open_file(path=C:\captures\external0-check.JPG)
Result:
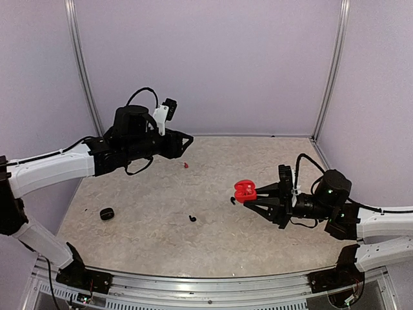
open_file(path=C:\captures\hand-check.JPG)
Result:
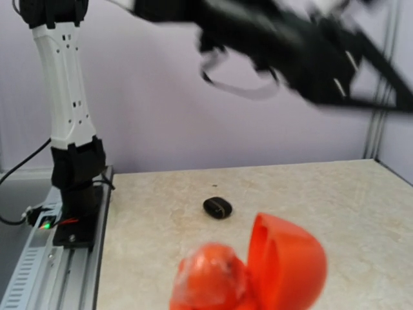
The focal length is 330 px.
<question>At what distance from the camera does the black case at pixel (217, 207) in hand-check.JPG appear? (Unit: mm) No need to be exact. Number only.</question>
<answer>600</answer>
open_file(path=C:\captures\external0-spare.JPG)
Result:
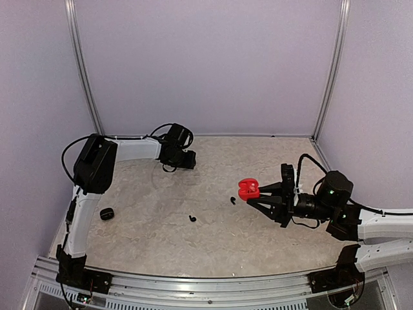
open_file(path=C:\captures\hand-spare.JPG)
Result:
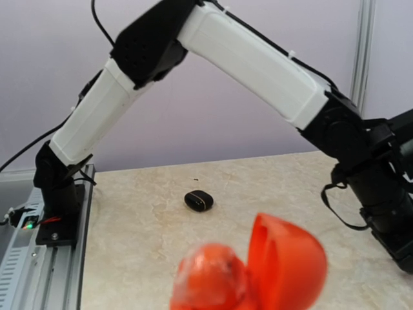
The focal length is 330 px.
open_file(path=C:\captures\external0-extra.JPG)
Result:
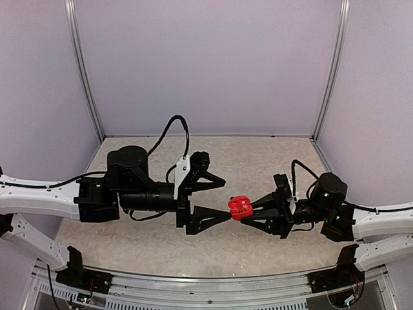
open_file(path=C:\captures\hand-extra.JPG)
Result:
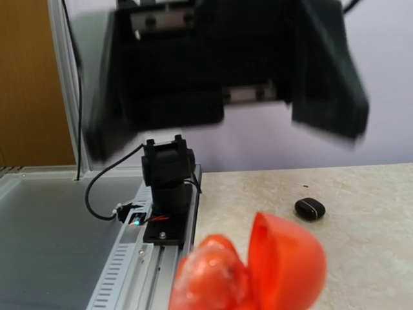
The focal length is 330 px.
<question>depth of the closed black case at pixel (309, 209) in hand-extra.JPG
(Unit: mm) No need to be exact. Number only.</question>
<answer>563</answer>
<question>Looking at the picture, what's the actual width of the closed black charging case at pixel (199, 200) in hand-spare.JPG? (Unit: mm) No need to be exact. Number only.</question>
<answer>54</answer>
